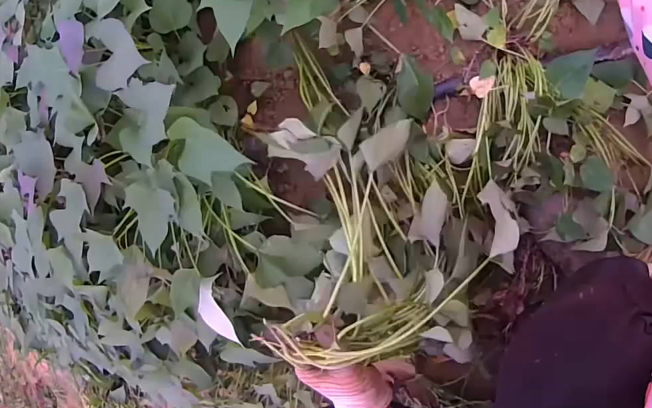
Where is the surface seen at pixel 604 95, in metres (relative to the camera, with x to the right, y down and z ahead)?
(0.348, -0.129, 0.416)

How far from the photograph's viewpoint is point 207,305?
1.812 feet

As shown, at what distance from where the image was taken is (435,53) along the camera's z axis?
55.8cm

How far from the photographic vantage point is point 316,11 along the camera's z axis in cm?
46.7

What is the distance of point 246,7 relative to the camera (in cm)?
37.4

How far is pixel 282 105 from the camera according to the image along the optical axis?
0.76 meters

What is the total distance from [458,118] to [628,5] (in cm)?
30.7

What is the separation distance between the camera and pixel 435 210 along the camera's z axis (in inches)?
18.69

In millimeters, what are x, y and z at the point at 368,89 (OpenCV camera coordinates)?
(56, -155, 538)

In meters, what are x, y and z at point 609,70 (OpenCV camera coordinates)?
(0.383, -0.173, 0.439)

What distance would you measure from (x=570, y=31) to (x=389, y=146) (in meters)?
0.32

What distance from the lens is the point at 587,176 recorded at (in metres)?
0.40

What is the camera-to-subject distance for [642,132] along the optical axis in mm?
426

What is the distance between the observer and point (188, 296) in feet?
1.94

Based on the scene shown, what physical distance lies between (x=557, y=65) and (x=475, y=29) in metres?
0.18
